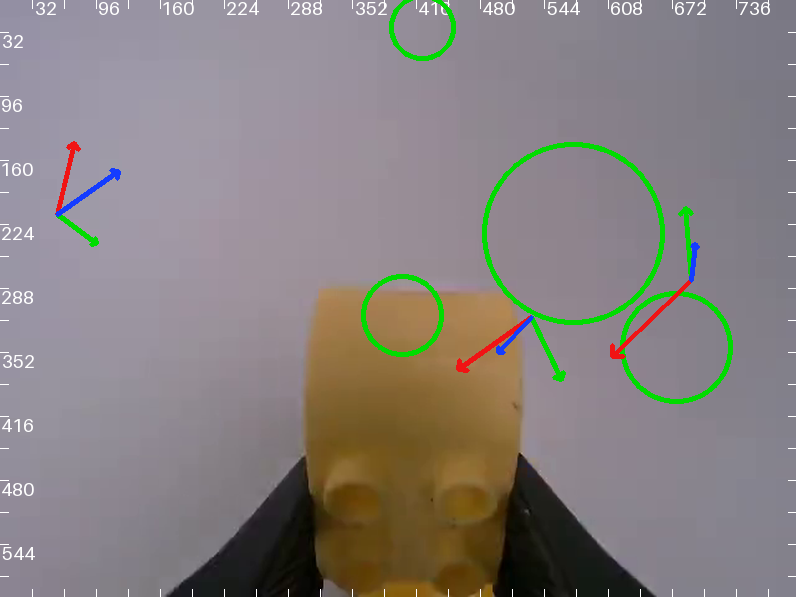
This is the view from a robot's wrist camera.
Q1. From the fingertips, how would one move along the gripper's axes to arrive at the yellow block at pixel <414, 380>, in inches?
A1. 0.0 to the right, 1.1 up, 0.3 back

